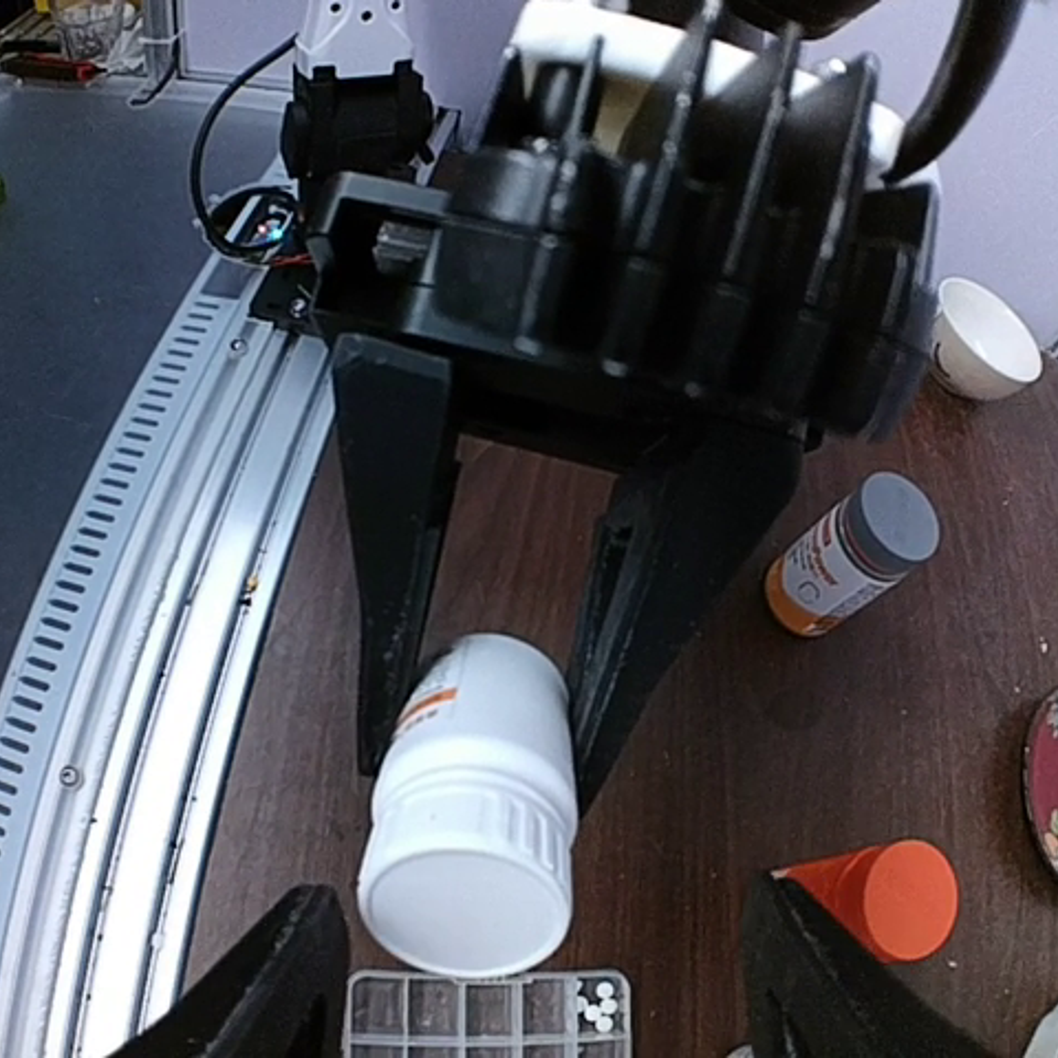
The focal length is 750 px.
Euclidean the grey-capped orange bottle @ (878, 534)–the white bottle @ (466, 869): 0.308 metres
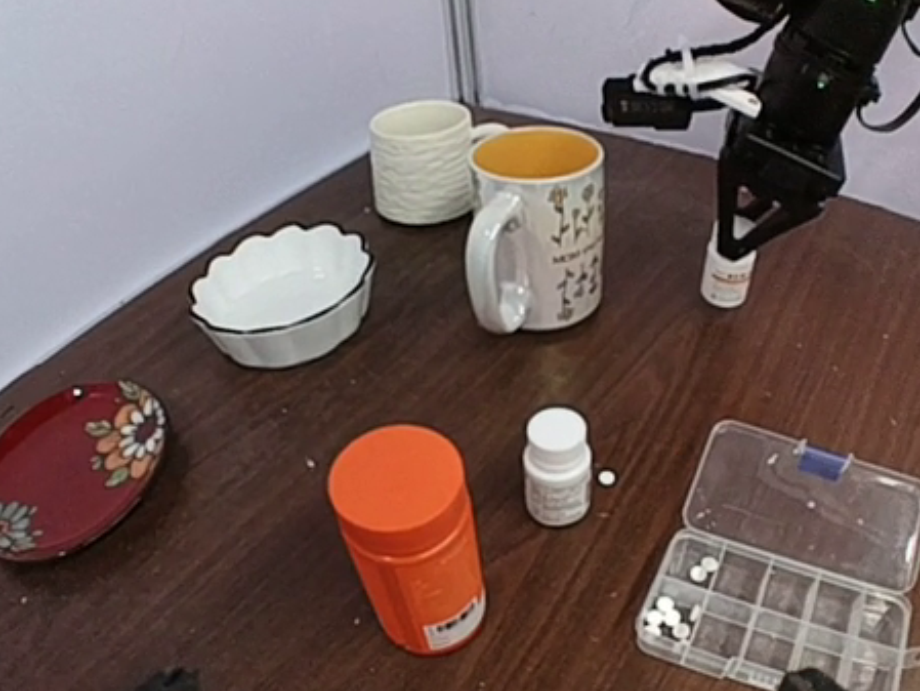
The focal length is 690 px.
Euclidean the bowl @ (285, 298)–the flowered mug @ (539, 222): 0.225 metres
